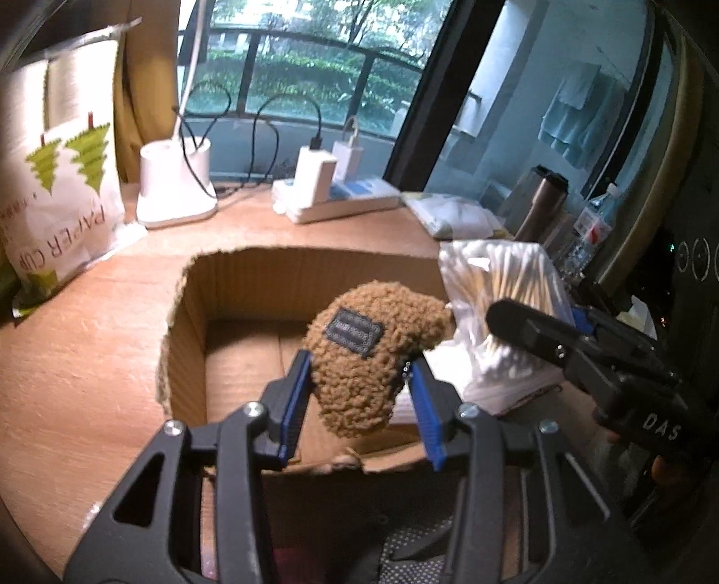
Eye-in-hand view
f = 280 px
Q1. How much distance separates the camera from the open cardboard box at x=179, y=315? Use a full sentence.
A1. The image puts the open cardboard box at x=179, y=315 at a depth of 12 cm.

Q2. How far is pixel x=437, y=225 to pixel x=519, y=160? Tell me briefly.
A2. Between pixel x=437, y=225 and pixel x=519, y=160, the distance is 198 cm.

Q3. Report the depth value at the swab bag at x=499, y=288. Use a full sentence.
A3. The swab bag at x=499, y=288 is at a depth of 12 cm.

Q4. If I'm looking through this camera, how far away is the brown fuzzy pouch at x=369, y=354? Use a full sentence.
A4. The brown fuzzy pouch at x=369, y=354 has a depth from the camera of 11 cm.

